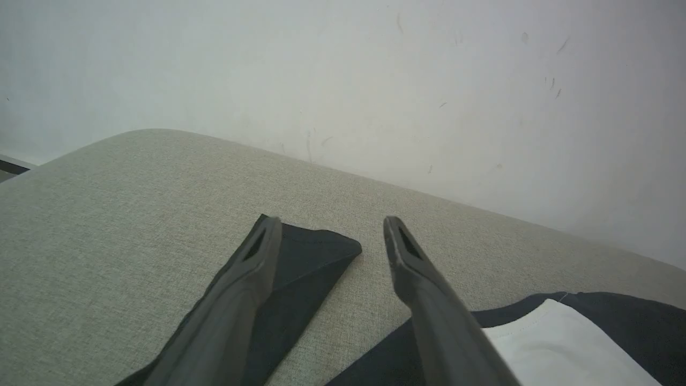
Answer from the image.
> How far does the point at (412, 81) lie from the point of view of this shot?
A: 47 centimeters B: 75 centimeters
A
> how far away is the point at (362, 194) from the point at (538, 158)
A: 23 centimeters B: 39 centimeters C: 65 centimeters
B
> Tell me how far it is between the point at (492, 108) and the point at (367, 30).
A: 53 centimeters B: 109 centimeters C: 26 centimeters
C
> Calculate the distance from the point at (412, 81) to the point at (560, 96).
A: 26 centimeters B: 118 centimeters C: 55 centimeters D: 254 centimeters
A
> Give the depth of the point at (362, 194) relative to the camera.
A: 79 centimeters B: 36 centimeters
B
> I want to know how far the point at (538, 158) is from the camera.
A: 136 centimeters B: 83 centimeters C: 31 centimeters D: 50 centimeters
D
> What depth does the camera see the point at (560, 96) at?
A: 44 centimeters B: 74 centimeters
A
